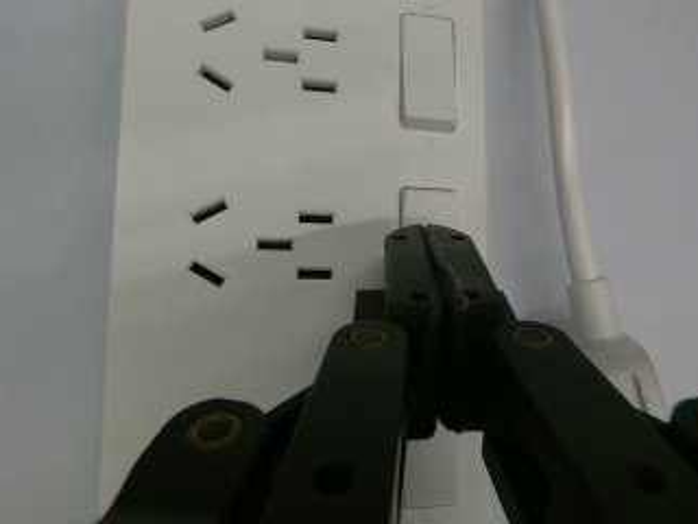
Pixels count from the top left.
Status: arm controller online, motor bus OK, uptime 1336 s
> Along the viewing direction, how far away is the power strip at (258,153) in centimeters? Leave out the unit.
10.9
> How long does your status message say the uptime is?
The uptime is 1336 s.
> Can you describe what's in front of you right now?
My dark gripper is over a white power strip with slotted sockets and rocker switches, with a white cable lying to its right on a pale surface.
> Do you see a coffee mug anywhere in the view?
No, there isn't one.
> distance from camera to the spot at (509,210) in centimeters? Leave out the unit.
14.0
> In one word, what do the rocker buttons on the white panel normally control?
Power
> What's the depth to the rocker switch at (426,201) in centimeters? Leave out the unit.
11.2
